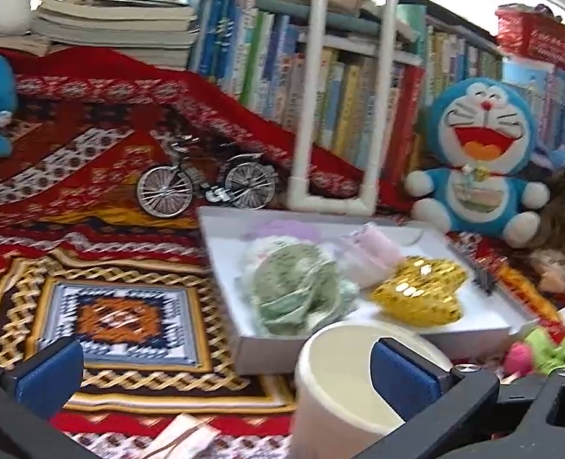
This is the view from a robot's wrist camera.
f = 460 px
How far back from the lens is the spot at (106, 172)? 51.3 centimeters
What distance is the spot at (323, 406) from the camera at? 17.5 centimeters
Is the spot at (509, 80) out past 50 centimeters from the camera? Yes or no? Yes
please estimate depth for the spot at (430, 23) 68.2 centimeters
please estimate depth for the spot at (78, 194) 50.1 centimeters
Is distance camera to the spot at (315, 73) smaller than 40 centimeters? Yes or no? No
